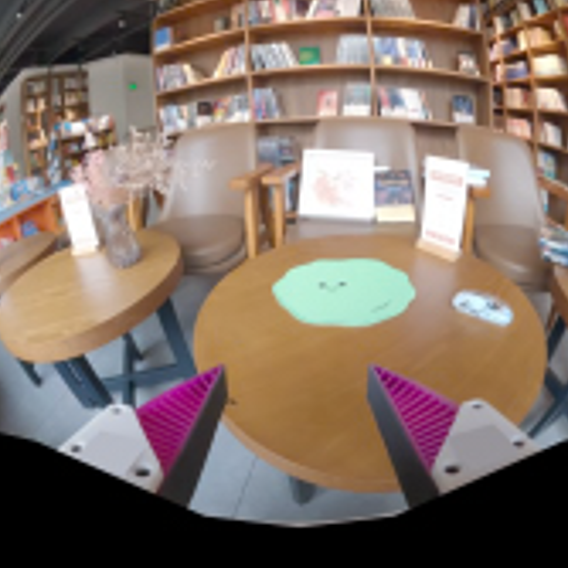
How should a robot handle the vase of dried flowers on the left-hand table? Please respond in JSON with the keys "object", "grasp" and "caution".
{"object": "vase of dried flowers", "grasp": "Grip the body of the vase gently and keep it upright.", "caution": "Avoid pressing on the delicate stems, and move slowly so that the vase does not tip."}
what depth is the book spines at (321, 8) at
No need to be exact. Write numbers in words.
One hundred thirty-six centimetres.
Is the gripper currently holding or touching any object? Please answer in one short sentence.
The gripper is open and is not holding anything.
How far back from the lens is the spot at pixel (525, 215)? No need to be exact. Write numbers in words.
Ninety-eight centimetres.
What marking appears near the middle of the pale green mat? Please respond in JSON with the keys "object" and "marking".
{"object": "pale green mat", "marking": "a small, simple cartoon face"}
